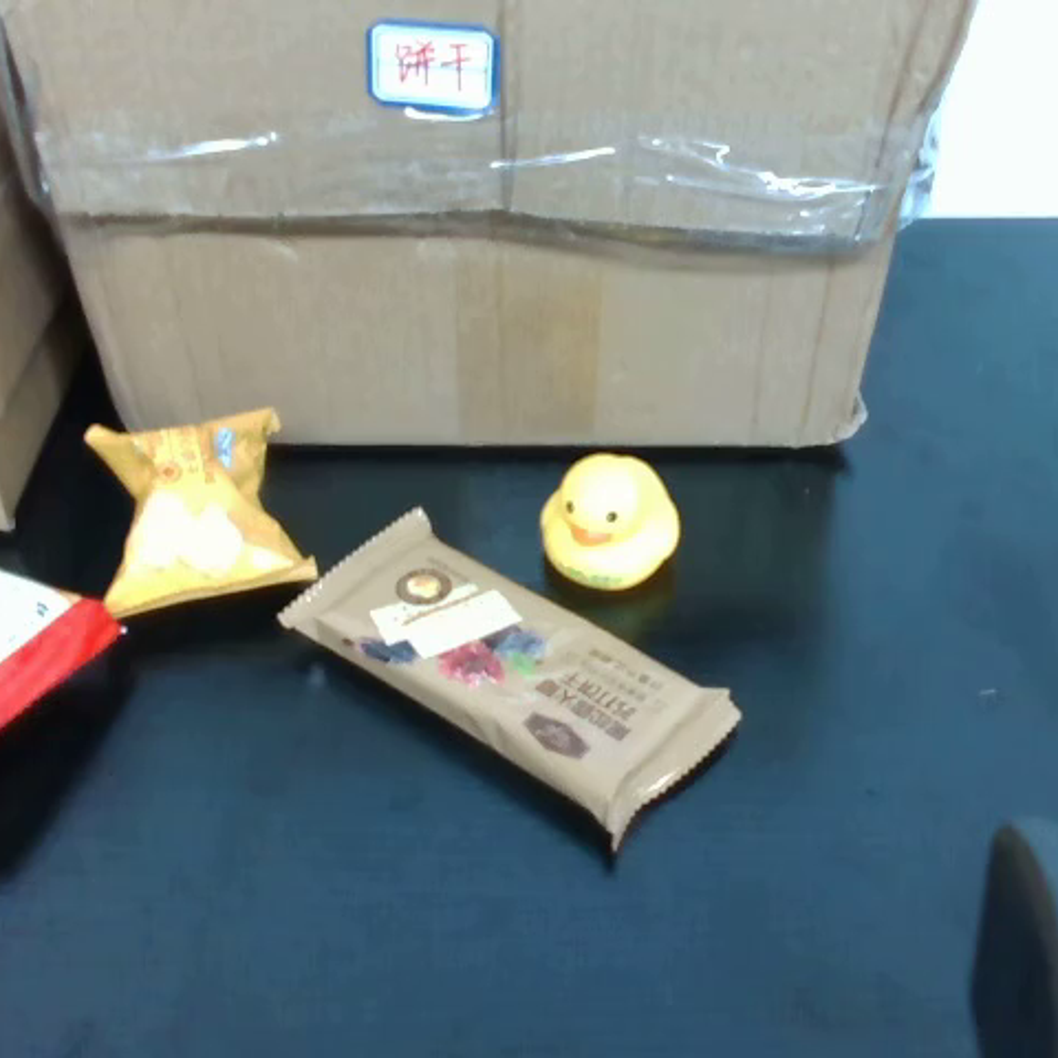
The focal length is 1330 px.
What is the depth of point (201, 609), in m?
0.449
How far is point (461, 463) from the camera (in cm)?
51.0
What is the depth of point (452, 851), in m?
0.380
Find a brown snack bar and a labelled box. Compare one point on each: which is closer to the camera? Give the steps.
Brown snack bar: at (510, 673), depth ≈ 40.4 cm
Labelled box: at (488, 245), depth ≈ 44.6 cm
Comparison: 40.4 < 44.6
Closer: brown snack bar
